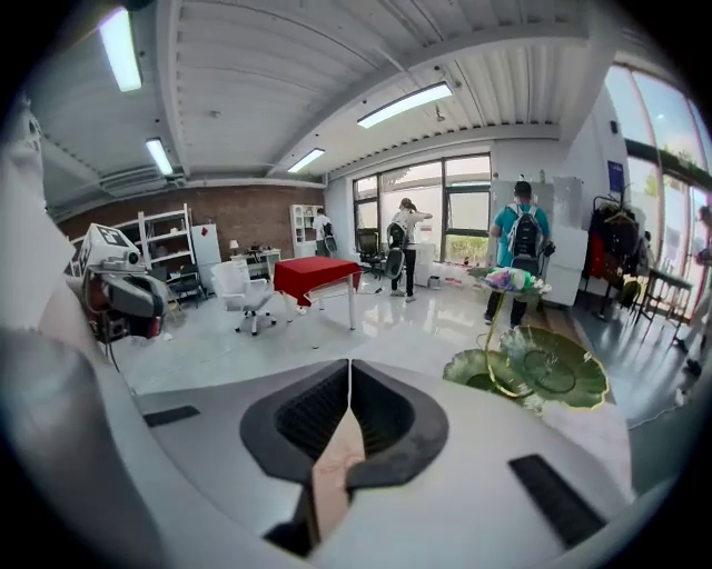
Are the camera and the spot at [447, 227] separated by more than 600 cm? No
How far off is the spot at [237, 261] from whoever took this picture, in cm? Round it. 341 cm
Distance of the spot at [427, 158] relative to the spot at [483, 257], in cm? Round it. 226 cm
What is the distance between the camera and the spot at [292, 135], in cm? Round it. 232 cm
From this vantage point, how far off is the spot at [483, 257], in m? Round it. 2.67 m
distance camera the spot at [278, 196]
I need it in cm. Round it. 420 cm
